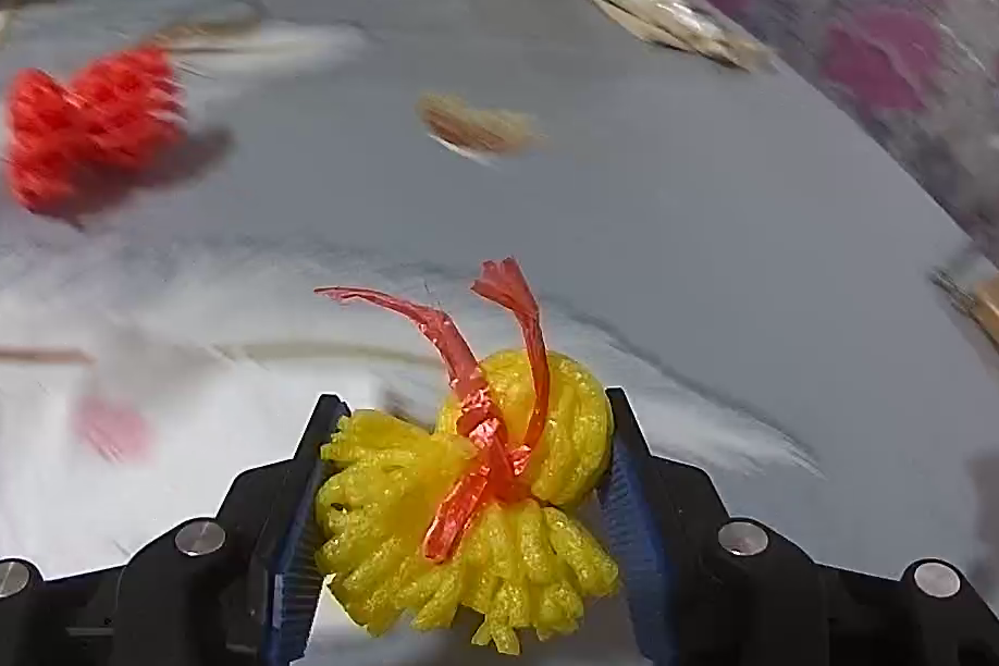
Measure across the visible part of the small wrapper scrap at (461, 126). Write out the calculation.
Real span ≈ 5.2 cm
Edges: (419, 115), (527, 144)
Span in pixels = √((527 - 419)² + (144 - 115)²) = 112 px
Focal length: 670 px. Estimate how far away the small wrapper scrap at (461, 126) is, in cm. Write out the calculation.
Distance from the camera = focal length · real span / span in pixels = 670 · 5.2 / 112 = 31.1 cm
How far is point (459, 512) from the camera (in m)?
0.090
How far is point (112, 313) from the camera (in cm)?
19.0
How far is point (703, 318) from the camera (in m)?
0.253
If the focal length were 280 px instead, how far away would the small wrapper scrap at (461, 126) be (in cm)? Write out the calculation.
Distance from the camera = focal length · real span / span in pixels = 280 · 5.2 / 112 = 13.0 cm
